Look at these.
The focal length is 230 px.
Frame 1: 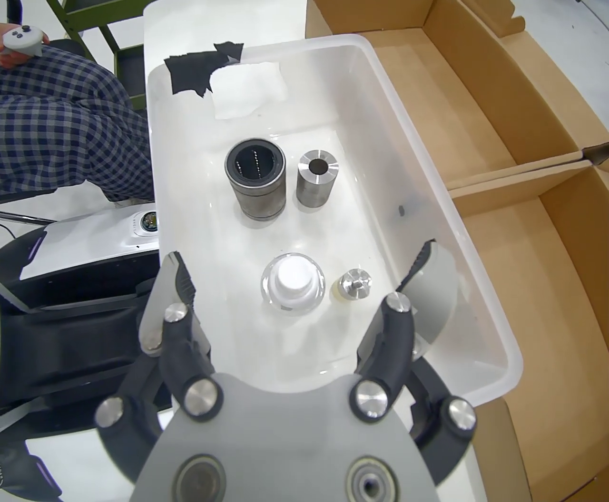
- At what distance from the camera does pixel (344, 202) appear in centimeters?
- About 26.0 centimetres.
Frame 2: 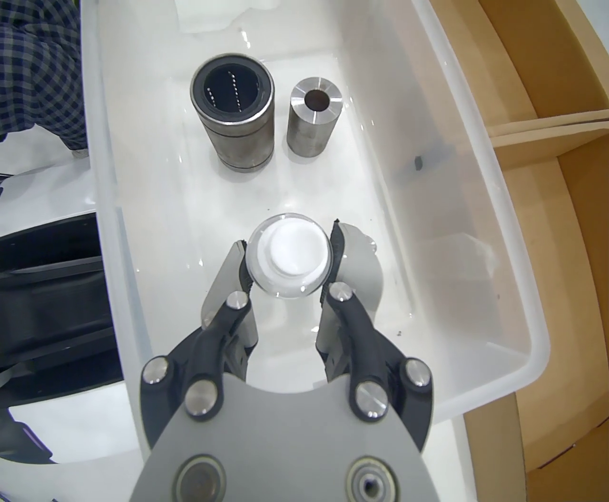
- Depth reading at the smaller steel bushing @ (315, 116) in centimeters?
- Approximately 16.0 centimetres.
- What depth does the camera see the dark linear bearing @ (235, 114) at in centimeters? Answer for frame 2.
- Roughly 13.7 centimetres.
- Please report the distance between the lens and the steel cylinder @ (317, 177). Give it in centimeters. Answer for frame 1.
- Approximately 21.0 centimetres.
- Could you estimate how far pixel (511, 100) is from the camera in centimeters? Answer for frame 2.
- 23.1 centimetres or so.
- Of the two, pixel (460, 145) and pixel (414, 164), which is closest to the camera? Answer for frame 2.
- Pretty sure it's pixel (460, 145).
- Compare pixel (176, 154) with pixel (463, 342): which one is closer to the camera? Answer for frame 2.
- It looks like pixel (463, 342) is nearer.
